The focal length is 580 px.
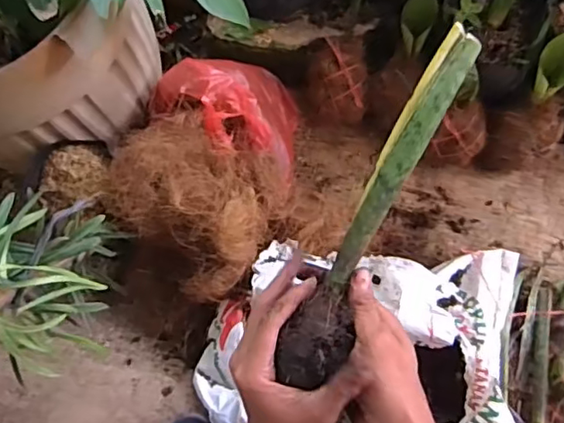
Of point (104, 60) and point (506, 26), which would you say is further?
point (506, 26)

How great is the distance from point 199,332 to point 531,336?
0.43 m

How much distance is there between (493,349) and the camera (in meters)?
0.72

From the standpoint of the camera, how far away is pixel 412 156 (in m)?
0.44

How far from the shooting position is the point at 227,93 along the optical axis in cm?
68.8

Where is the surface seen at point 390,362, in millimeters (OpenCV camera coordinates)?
(76, 106, 410)

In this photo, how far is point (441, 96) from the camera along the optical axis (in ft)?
1.44

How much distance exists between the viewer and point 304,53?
2.571ft

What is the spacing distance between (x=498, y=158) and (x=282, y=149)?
284mm

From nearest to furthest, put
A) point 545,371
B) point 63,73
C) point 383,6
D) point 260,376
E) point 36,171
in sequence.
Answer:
point 260,376 < point 63,73 < point 36,171 < point 545,371 < point 383,6

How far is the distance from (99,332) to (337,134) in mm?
401

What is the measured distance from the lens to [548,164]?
81.3cm

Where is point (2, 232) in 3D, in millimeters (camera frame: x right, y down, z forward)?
(-243, 18, 508)

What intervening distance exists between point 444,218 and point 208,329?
0.35 metres

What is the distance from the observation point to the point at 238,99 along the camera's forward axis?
69.7 cm

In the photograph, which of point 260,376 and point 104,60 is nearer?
point 260,376

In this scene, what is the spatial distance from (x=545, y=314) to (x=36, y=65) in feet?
2.22

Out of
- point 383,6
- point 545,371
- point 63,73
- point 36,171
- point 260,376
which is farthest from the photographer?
point 383,6

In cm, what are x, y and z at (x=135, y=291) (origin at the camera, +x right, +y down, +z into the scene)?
(-17.3, 9.5, 69.1)

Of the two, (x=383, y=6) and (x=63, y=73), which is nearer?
(x=63, y=73)

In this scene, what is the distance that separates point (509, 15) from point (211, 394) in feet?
1.91

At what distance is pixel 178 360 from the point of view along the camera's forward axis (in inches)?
27.79

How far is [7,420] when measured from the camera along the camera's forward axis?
2.153ft
